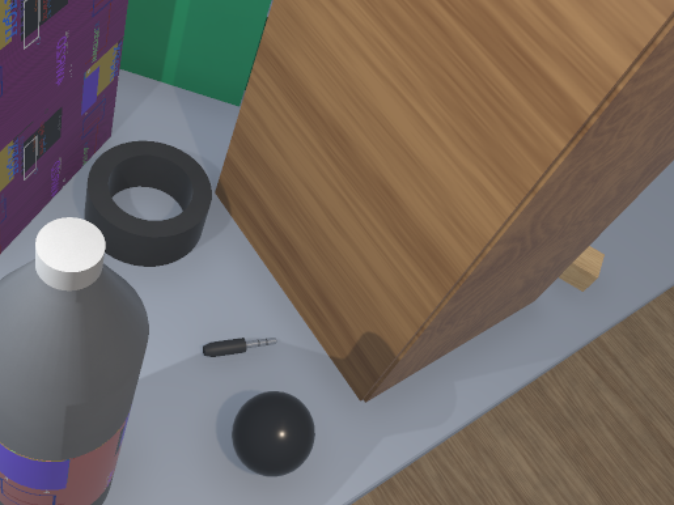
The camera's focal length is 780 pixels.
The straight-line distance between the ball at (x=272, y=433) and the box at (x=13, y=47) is 33.2 cm.
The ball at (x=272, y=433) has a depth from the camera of 59.9 cm.
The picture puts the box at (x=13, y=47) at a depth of 52.0 cm.
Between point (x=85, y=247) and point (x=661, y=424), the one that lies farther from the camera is point (x=661, y=424).
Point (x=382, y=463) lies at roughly 68.3 cm from the camera.
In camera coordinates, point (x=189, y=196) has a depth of 74.1 cm.
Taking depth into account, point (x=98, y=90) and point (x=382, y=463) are 41.5 cm apart.
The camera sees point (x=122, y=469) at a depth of 61.2 cm.
